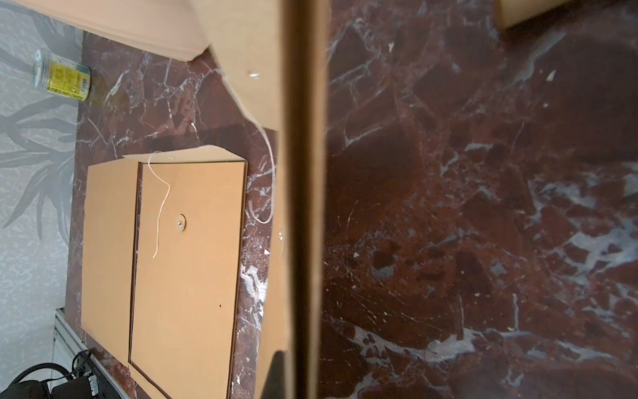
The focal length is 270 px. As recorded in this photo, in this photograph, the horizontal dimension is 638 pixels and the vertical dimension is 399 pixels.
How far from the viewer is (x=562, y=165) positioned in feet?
0.565

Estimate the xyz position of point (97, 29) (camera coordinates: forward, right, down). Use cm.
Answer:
(26.6, -23.9, -17.0)

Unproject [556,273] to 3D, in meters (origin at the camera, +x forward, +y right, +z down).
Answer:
(0.170, 0.134, 0.040)

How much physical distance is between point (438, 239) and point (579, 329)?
3.16 inches

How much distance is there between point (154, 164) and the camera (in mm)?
399

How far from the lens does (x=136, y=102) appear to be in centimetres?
44.4

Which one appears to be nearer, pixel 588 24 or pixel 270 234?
pixel 588 24

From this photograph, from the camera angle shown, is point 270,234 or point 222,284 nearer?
point 270,234

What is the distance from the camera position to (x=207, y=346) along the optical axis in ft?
1.026

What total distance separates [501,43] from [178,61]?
0.391 metres

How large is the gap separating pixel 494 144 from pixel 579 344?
11.4 centimetres

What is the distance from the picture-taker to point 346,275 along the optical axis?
0.757 feet

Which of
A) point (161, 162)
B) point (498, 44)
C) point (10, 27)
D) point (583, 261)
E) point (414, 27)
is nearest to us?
point (583, 261)

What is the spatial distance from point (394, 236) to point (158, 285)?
0.356 m

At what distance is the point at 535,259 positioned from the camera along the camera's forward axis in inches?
6.87

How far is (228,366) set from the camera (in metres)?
0.292

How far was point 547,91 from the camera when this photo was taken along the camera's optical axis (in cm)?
17.8

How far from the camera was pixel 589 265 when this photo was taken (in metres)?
0.164

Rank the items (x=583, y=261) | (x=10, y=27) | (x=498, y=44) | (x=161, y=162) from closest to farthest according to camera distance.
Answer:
(x=583, y=261) → (x=498, y=44) → (x=161, y=162) → (x=10, y=27)

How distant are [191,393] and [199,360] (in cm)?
4.5

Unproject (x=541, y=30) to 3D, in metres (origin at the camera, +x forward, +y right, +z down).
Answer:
(0.182, 0.132, -0.094)

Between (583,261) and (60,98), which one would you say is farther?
(60,98)

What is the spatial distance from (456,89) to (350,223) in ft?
0.383
